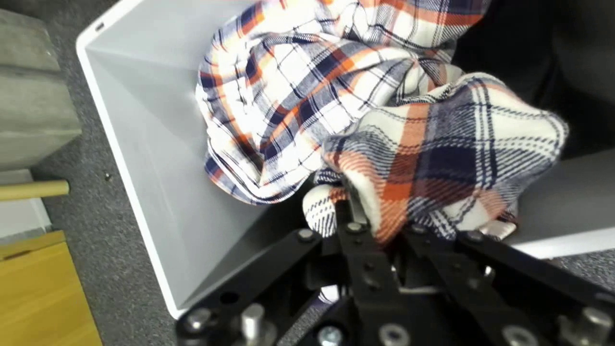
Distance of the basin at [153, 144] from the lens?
48.9 centimeters
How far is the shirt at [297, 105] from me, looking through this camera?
44.7 centimeters
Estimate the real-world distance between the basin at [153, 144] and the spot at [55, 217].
177.4 centimeters
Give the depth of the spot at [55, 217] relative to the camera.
181.5 centimeters
